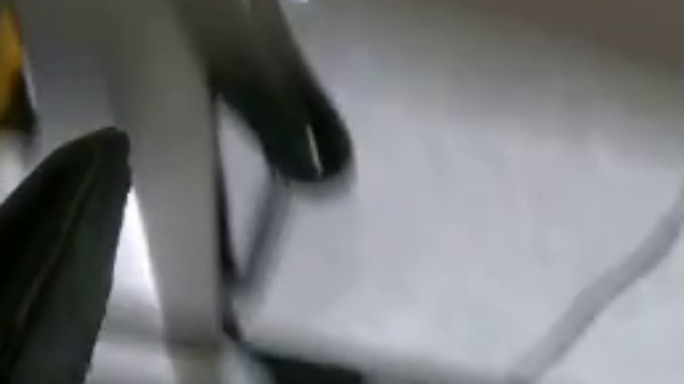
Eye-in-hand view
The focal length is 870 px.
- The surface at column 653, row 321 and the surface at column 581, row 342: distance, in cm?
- Approximately 7.5 centimeters.
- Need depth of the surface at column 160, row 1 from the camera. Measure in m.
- Approximately 0.386 meters.
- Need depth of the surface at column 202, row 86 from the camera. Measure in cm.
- It's roughly 42.1 centimeters from the lens.
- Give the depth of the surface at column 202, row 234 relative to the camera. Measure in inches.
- That's 18.3 inches.
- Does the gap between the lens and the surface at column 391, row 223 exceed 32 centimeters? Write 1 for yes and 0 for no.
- 1
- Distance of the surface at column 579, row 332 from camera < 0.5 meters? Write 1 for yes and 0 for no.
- 0
